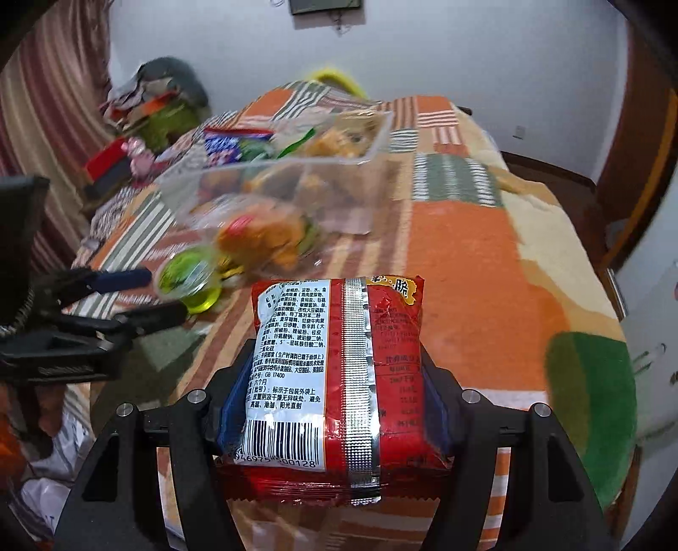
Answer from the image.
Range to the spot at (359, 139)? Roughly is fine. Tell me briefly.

About 25 cm.

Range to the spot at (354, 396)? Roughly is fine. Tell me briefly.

About 7 cm.

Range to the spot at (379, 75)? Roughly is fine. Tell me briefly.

About 117 cm.

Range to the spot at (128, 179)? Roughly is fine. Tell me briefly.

About 87 cm.

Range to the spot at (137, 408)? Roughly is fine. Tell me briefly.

About 6 cm.

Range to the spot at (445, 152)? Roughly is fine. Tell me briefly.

About 40 cm.

